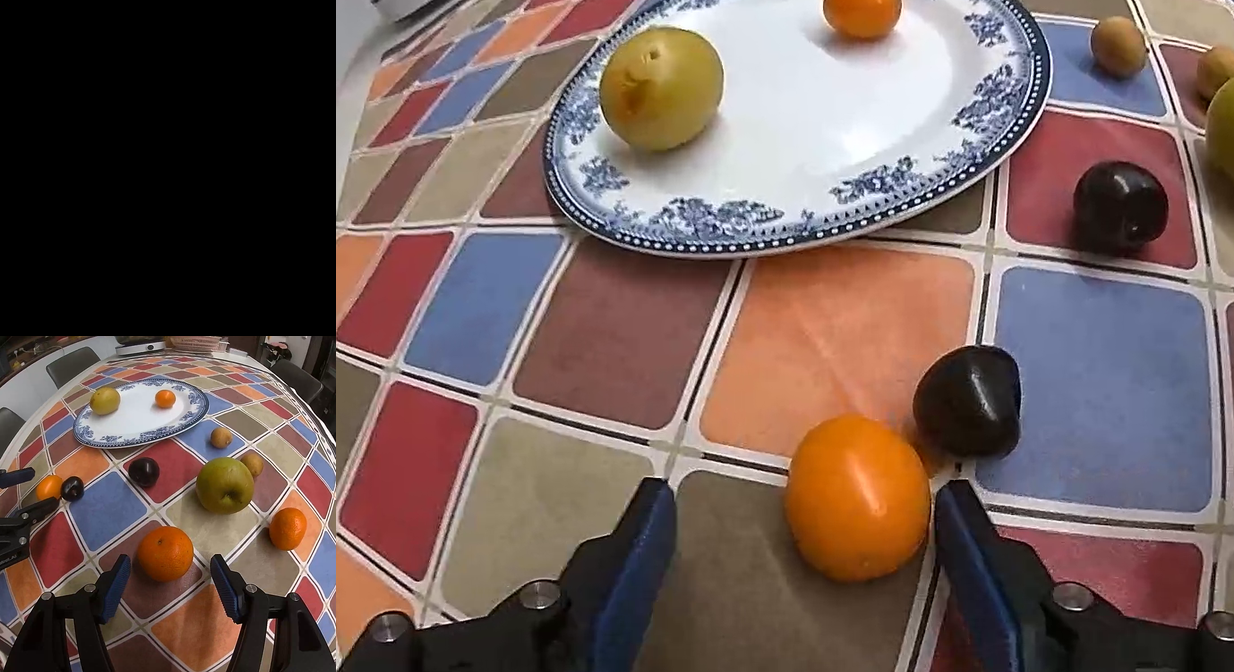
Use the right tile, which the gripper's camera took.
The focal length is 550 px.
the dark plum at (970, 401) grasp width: 0.025 m.
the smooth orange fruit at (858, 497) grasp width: 0.032 m.
